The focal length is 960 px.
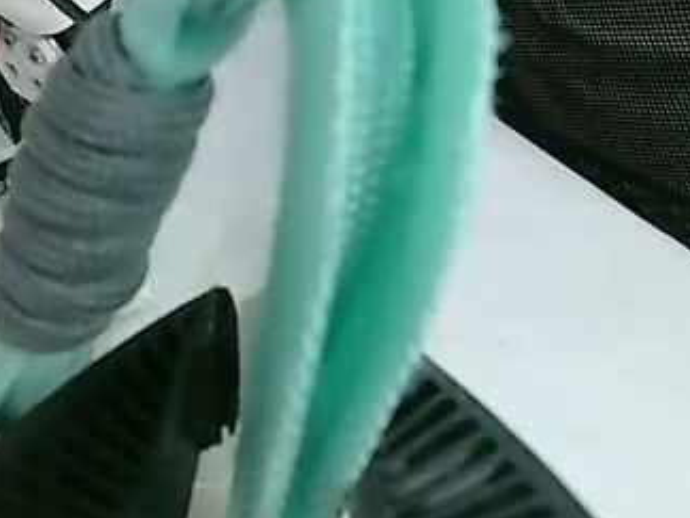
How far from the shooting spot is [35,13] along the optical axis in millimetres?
247

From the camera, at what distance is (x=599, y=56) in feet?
2.173

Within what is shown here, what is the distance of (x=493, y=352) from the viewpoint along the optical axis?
0.316 m

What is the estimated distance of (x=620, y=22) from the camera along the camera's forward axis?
0.638 m

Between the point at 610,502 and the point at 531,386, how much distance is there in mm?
40

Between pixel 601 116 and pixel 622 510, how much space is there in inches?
17.34

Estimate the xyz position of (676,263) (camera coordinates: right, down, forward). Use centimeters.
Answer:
(12.8, 0.1, 37.8)

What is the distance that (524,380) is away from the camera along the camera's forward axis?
31.4 cm

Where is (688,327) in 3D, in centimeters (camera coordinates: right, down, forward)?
(12.5, 2.4, 35.9)

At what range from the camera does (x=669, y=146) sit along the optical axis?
673 mm

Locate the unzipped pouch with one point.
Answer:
[358,96]

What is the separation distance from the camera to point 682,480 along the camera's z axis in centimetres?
31.3

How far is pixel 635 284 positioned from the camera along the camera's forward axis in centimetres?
36.2
